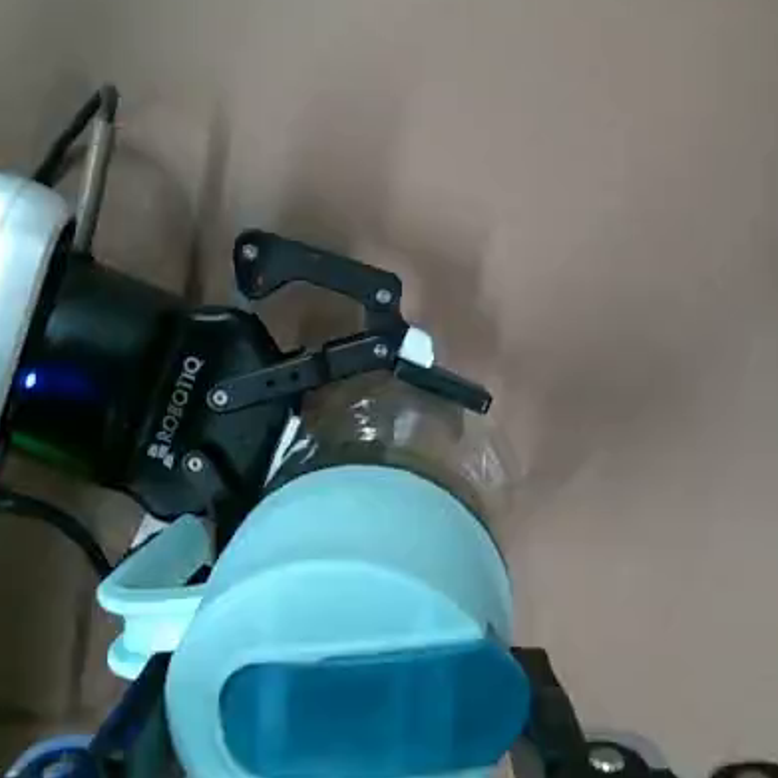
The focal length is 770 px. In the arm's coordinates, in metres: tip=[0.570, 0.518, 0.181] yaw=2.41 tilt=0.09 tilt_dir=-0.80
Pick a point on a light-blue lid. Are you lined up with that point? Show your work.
Light-blue lid: at (351, 687)
Spot straight below the gripper: (354, 673)
Error right in the picture: about 0.005 m
Error up in the picture: about 0.012 m
Picture right, in the arm's axes = (cos(yaw), sin(yaw)) = (cos(2.41), sin(2.41)) = (-0.744, 0.668)
Picture up, in the arm's axes = (-sin(yaw), cos(yaw)) = (-0.668, -0.744)
Move = error right * picture right + error up * picture up = 0.005 * (-0.744, 0.668) + 0.012 * (-0.668, -0.744) = (-0.012, -0.006) m
Target = tip + move = (0.570, 0.518) + (-0.012, -0.006) = (0.558, 0.512) m
Distance to move = sqrt((-0.012)^2 + (-0.006)^2) = 0.013 m
Lined up (within 0.02 m)? 0.013 < 0.02, so yes
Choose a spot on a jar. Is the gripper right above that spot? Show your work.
Jar: at (424, 430)
Spot straight below the gripper: (354, 673)
Error right in the picture: about 0.009 m
Error up in the picture: about 0.035 m
Picture right, in the arm's axes = (cos(yaw), sin(yaw)) = (cos(2.41), sin(2.41)) = (-0.744, 0.668)
Picture up, in the arm's axes = (-sin(yaw), cos(yaw)) = (-0.668, -0.744)
Move = error right * picture right + error up * picture up = 0.009 * (-0.744, 0.668) + 0.035 * (-0.668, -0.744) = (-0.030, -0.020) m
Target = tip + move = (0.570, 0.518) + (-0.030, -0.020) = (0.540, 0.498) m
Distance to move = sqrt((-0.030)^2 + (-0.020)^2) = 0.036 m
Lined up (within 0.02 m)? 0.036 >= 0.02, so no
